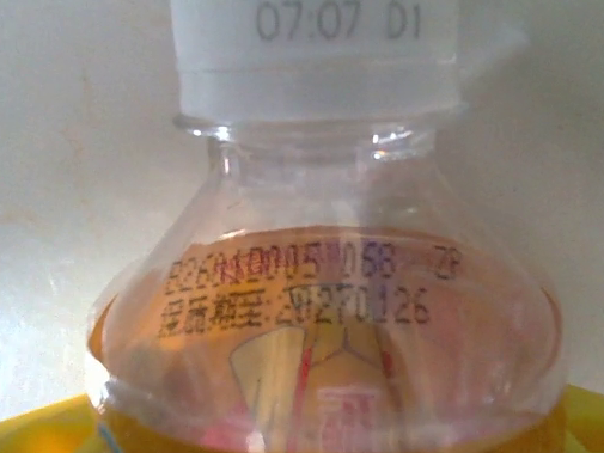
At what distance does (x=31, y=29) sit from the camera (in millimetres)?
83

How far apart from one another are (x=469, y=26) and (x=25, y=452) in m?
0.095

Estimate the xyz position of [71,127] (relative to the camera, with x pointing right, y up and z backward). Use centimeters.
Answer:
(-4.3, 1.9, -8.9)

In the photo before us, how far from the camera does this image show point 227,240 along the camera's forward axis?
0.307ft

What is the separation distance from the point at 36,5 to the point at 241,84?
3.7 centimetres

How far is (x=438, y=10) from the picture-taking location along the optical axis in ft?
0.259

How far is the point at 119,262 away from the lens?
99 mm

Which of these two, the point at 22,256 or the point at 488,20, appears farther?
the point at 22,256

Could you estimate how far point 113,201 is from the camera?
9.4 centimetres

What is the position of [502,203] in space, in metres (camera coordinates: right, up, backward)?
(0.038, 0.004, -0.087)

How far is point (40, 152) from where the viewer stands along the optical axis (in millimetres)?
92

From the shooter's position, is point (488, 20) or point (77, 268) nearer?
point (488, 20)

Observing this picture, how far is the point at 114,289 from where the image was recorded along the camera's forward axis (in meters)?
0.102

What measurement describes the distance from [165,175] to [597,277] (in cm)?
8.7

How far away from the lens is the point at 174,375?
0.073 m
